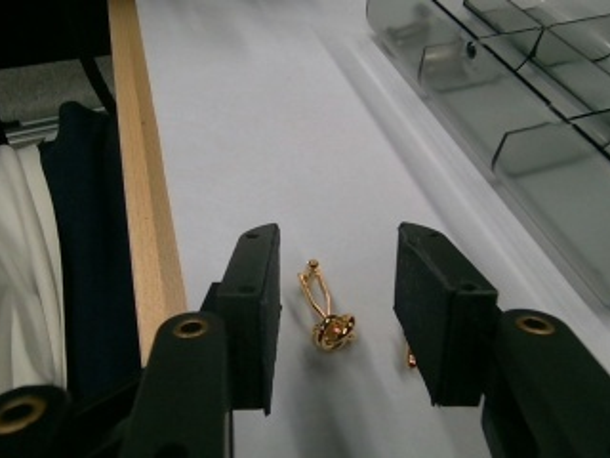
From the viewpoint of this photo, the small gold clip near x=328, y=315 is 0.120 meters away.
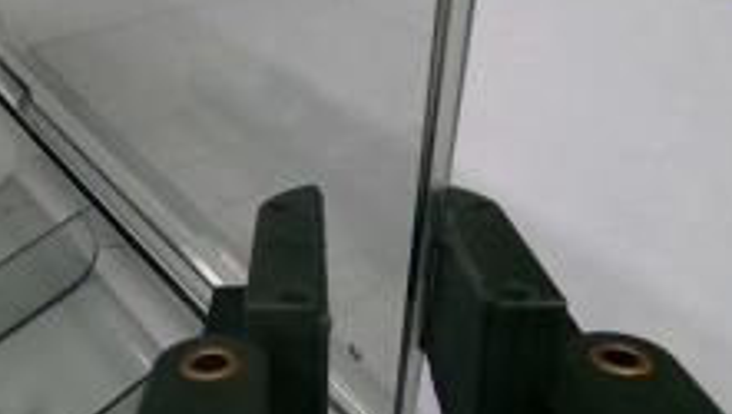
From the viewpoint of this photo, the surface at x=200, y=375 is 0.064 meters away.
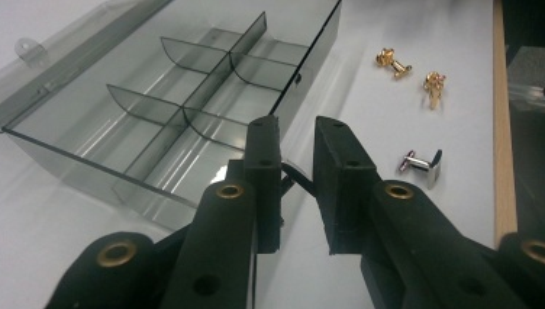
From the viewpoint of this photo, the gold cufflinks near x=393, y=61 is 0.235 meters away.
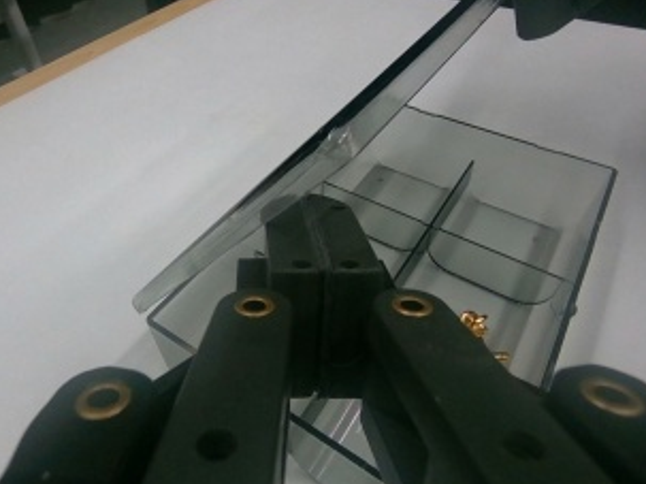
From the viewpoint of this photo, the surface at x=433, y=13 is 0.479 meters away.
